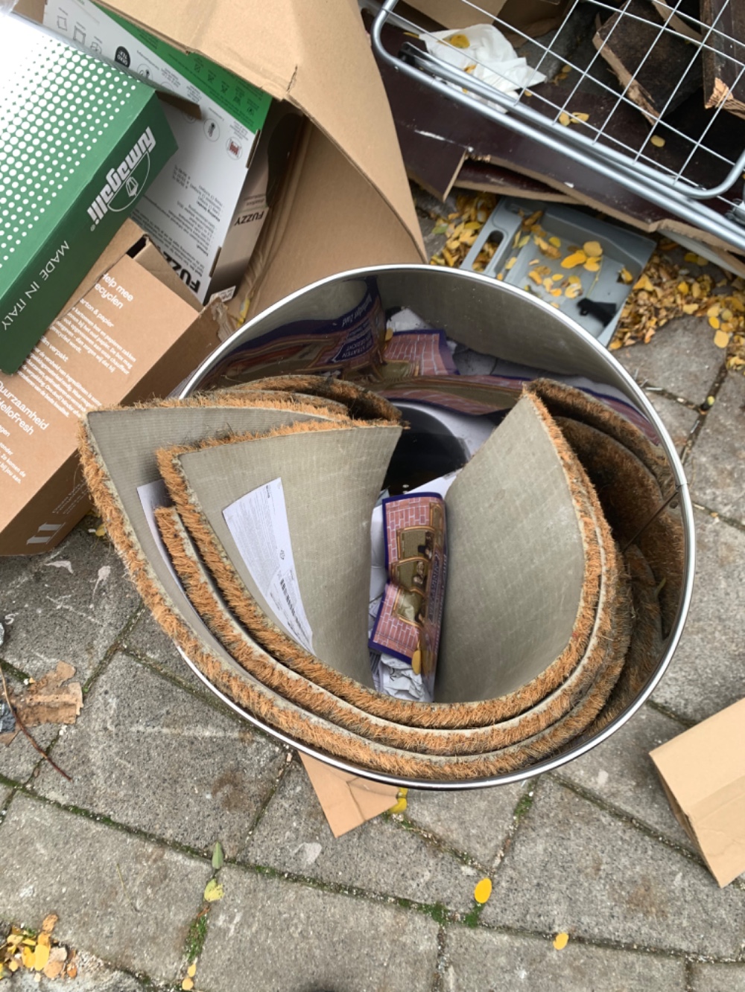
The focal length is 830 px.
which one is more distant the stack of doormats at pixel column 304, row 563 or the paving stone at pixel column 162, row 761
The paving stone.
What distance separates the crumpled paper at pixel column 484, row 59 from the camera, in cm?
I'd estimate 91.2 cm.
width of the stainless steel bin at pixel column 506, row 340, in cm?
41.1 cm
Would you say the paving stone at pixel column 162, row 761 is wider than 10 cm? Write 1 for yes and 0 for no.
1
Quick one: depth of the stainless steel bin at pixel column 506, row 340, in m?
I'd estimate 0.707 m.
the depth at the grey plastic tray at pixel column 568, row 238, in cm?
The grey plastic tray at pixel column 568, row 238 sits about 97.6 cm away.
